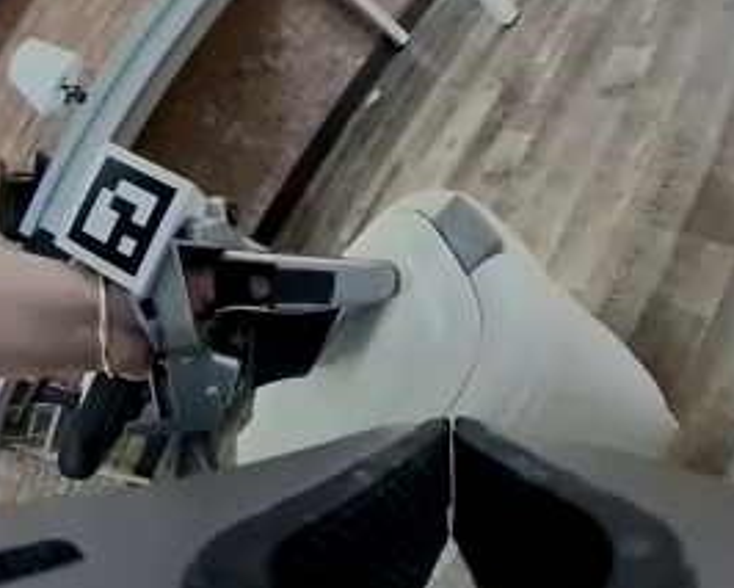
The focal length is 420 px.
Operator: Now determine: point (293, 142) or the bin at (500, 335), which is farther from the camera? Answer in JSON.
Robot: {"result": "point (293, 142)"}
